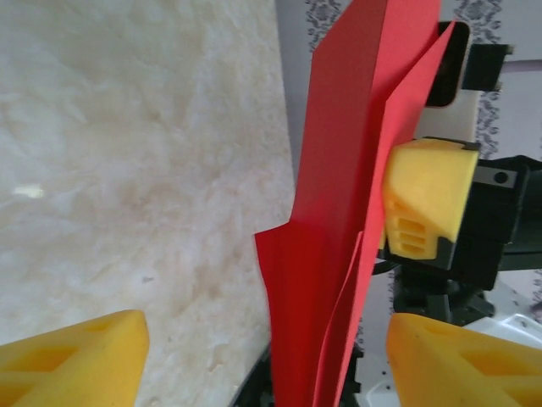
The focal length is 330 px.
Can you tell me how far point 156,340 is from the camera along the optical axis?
30.7cm

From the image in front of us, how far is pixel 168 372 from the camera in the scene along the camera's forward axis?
32.0cm

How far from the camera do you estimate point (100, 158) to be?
0.847 feet

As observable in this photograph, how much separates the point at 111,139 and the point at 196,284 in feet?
0.591

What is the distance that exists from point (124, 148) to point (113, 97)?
0.042 m

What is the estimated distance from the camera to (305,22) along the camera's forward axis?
0.677 meters

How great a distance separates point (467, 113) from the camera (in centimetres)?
15.8

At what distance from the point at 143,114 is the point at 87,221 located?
0.113m

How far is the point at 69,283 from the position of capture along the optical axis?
0.232m

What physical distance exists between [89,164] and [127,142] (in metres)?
0.044

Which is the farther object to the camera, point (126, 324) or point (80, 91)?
point (80, 91)

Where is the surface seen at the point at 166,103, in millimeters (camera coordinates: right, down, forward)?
(-99, -103, 332)

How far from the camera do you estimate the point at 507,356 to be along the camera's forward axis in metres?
0.069

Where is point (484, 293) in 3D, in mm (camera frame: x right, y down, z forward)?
(177, 71, 267)

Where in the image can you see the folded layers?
(339, 246)

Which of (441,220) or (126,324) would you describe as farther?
(441,220)

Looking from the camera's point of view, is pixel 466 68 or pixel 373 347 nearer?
pixel 466 68

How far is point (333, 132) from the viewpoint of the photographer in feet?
0.417
